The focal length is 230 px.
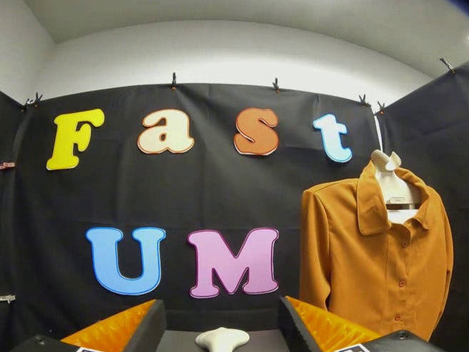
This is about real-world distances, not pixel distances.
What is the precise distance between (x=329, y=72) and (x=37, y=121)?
172.4 centimetres

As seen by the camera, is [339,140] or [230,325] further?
[339,140]

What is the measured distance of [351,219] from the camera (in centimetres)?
39.7

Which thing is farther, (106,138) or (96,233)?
(106,138)

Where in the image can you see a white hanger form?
(396, 186)

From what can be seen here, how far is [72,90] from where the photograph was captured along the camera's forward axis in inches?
39.52

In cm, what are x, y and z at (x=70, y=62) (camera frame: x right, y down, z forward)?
(-105.0, -92.0, 107.8)

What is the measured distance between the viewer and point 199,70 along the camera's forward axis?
1.137 m

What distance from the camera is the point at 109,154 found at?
0.890 metres

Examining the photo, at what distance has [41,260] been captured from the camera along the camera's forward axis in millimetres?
701

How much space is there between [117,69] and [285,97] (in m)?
0.954

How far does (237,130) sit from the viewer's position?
1029 mm

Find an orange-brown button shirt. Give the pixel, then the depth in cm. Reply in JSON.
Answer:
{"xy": [377, 261], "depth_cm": 36.2}

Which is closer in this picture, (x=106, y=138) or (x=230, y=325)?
(x=230, y=325)

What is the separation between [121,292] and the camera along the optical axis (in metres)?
0.747

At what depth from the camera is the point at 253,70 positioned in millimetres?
1191

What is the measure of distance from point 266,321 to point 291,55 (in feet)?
5.488

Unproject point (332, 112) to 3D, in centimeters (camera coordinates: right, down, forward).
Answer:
(53.7, -41.1, 116.3)

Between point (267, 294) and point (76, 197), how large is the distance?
36.39 inches
